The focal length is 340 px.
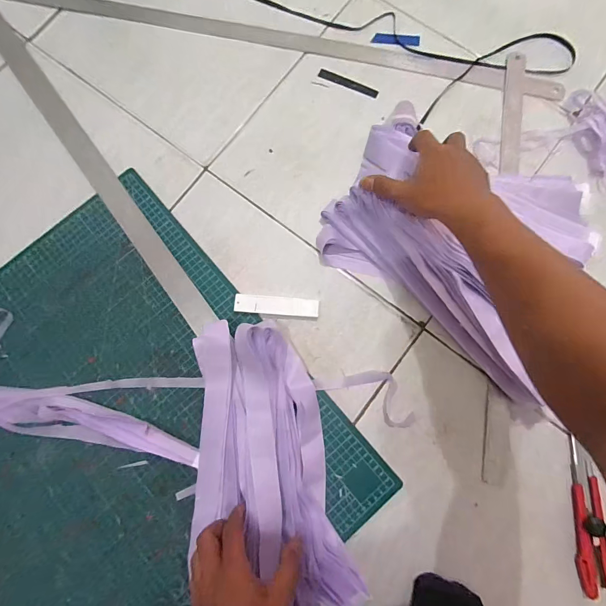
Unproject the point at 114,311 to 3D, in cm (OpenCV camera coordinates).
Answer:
(-27.2, 1.3, 48.8)

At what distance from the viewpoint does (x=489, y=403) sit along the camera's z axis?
1.461ft

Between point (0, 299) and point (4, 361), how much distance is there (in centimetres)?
9.0

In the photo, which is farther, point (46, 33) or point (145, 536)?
point (46, 33)

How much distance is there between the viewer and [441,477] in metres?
0.440

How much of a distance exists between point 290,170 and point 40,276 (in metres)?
0.401

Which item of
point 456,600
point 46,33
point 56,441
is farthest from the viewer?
point 46,33

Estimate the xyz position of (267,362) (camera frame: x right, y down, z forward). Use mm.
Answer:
(-44, 75, 428)

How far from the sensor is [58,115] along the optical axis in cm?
54.7

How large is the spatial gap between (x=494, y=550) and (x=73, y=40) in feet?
3.239

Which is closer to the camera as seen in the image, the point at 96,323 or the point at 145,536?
the point at 145,536

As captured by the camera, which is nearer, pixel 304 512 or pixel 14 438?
pixel 304 512

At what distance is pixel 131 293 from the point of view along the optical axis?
491 millimetres

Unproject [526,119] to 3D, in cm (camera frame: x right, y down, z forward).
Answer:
(33.7, -27.6, 51.1)

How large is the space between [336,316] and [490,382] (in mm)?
219

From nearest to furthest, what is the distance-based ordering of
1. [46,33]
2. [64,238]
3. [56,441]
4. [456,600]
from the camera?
1. [456,600]
2. [56,441]
3. [64,238]
4. [46,33]

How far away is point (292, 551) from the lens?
361 millimetres

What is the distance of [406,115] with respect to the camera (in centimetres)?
48.5

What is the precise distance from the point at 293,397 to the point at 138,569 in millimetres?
289

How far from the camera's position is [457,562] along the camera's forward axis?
1.373 feet

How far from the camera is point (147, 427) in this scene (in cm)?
45.4

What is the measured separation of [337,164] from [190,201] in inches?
8.97

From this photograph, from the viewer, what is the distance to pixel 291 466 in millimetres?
422
